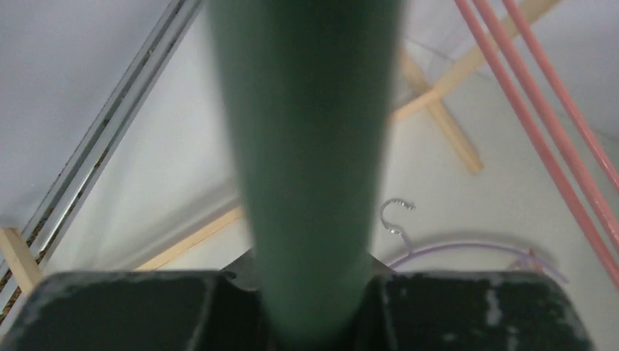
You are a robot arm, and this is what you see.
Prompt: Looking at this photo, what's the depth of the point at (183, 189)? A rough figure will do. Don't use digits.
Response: Four hundred thirty-six millimetres

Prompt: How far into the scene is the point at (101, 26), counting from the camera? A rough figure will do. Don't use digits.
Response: Four hundred nine millimetres

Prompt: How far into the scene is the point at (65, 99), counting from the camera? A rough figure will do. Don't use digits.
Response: Four hundred five millimetres

